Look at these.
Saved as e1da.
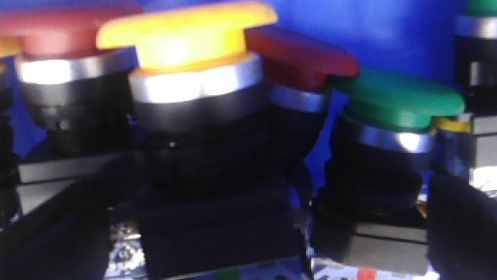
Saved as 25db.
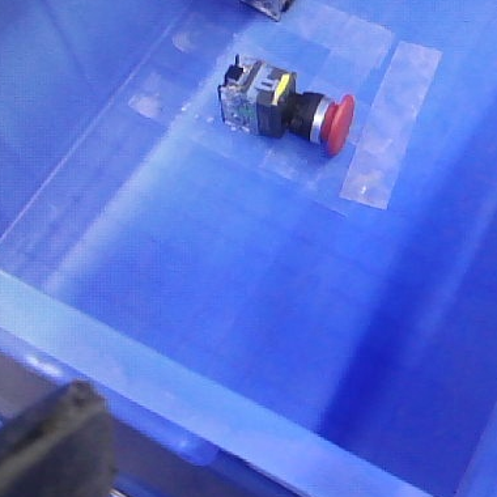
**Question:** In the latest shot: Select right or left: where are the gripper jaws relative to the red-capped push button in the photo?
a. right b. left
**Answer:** b

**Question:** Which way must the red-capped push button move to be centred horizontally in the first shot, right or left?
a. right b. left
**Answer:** a

